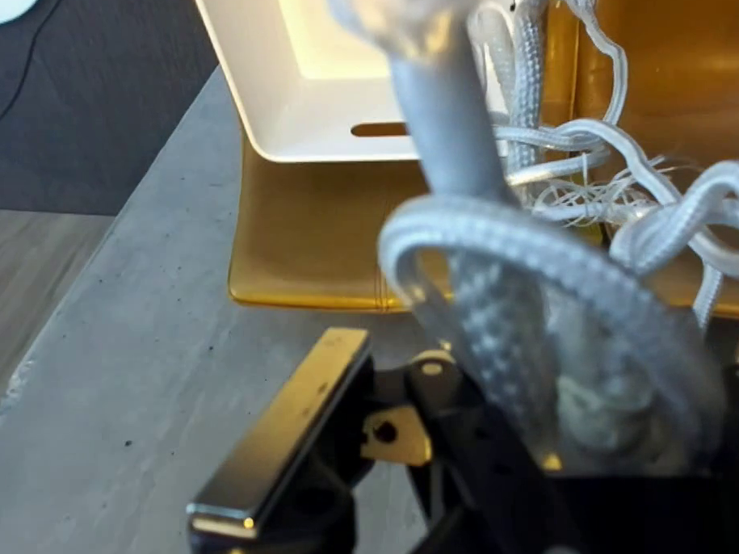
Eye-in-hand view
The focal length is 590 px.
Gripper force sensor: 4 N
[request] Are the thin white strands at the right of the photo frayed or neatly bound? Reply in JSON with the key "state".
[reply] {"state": "frayed"}
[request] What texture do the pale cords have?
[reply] A braided, woven texture
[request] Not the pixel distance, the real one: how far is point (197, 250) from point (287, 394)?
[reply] 83.5 cm
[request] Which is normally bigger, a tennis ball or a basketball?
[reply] A basketball
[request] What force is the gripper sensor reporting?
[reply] The gripper force sensor reads 4 N.
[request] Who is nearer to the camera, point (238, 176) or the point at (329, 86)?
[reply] the point at (329, 86)
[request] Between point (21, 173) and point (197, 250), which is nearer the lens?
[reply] point (197, 250)
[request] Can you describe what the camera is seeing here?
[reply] A blurry, pale braided cord loops close to the camera, above a dark mechanical gripper with a metallic part. Behind it are more white cords, a white plastic container and a shiny golden-brown surface. A grey surface fills much of the lower left.
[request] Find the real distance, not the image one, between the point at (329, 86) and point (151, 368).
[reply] 41.5 cm
